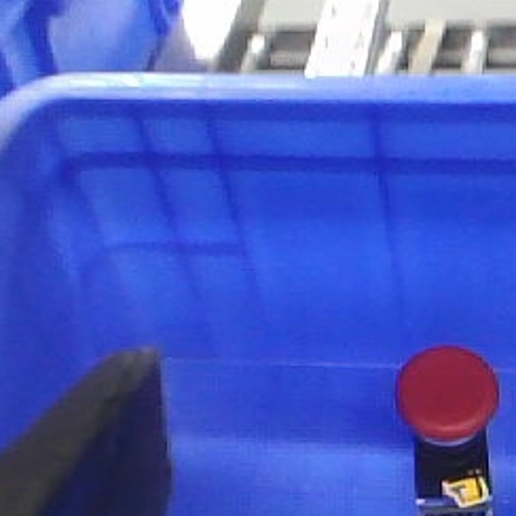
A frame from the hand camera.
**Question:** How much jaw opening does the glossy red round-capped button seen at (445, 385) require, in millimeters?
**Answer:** roughly 37 mm

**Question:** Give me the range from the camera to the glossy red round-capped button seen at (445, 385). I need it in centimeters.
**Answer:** About 38.6 cm from the camera.

